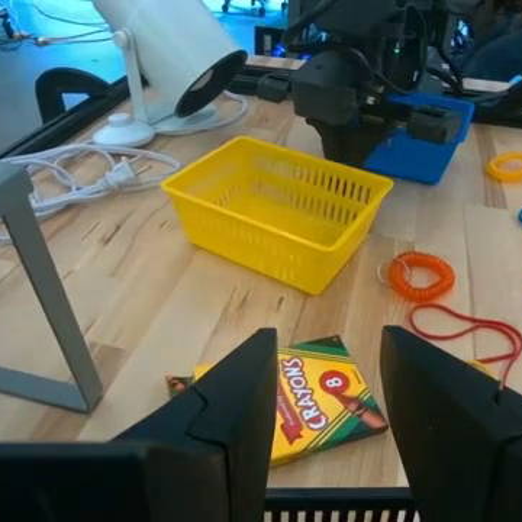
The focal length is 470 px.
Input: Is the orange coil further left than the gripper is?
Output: no
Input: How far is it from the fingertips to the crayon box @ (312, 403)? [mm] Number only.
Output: 169
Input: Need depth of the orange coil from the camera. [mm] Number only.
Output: 378
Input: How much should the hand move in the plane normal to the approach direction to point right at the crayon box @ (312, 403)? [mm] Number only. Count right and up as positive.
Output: [1, -110]
